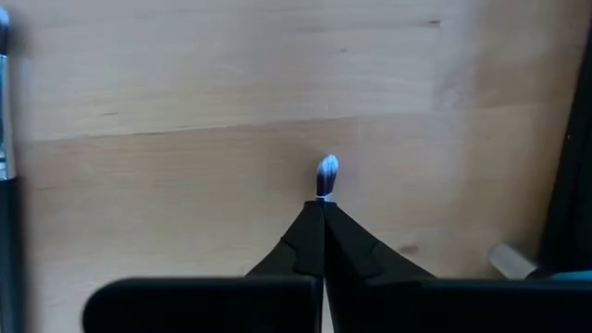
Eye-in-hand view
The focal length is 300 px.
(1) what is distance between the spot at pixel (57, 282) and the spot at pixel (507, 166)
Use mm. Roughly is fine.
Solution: 184 mm
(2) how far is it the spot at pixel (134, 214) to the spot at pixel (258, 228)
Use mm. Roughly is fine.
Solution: 47 mm
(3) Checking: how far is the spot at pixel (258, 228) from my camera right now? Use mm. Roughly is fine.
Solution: 117 mm
